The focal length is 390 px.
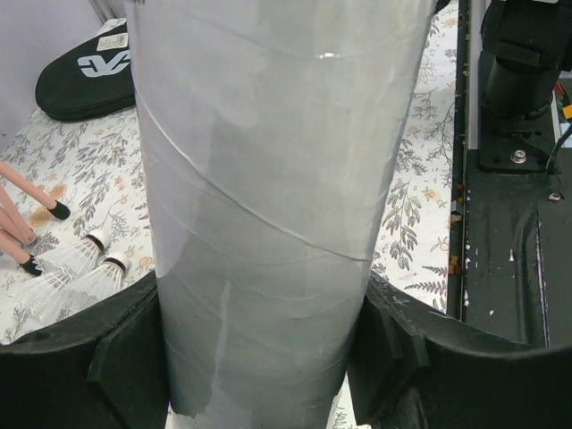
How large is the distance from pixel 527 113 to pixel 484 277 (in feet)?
0.640

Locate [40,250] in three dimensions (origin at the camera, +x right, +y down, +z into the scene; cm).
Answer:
(-32.1, 4.7, 48.8)

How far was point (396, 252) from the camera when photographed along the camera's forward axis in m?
0.383

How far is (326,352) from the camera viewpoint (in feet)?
0.302

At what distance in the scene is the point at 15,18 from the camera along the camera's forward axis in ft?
2.172

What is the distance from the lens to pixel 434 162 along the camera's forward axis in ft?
1.425

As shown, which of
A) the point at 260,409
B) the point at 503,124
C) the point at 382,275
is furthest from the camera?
the point at 503,124

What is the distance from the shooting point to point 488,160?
408 millimetres

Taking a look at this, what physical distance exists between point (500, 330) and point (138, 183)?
45.0 centimetres

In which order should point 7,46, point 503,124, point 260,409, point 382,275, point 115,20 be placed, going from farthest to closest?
point 115,20 → point 7,46 → point 503,124 → point 382,275 → point 260,409

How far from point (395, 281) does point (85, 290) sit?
0.320 metres

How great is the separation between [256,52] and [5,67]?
80.7 cm

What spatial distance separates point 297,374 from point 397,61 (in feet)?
0.231

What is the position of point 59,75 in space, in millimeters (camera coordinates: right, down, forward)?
(-409, -251, 676)

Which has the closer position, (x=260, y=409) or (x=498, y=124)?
(x=260, y=409)

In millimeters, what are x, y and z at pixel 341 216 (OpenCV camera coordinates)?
(10, 0, 72)

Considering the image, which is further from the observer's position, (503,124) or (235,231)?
(503,124)

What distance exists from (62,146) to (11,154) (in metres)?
0.103

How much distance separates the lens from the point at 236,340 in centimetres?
8.4

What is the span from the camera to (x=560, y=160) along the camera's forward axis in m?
0.395

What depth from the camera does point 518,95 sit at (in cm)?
40.4

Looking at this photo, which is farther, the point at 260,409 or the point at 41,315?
the point at 41,315

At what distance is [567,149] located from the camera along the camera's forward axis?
1.317 ft
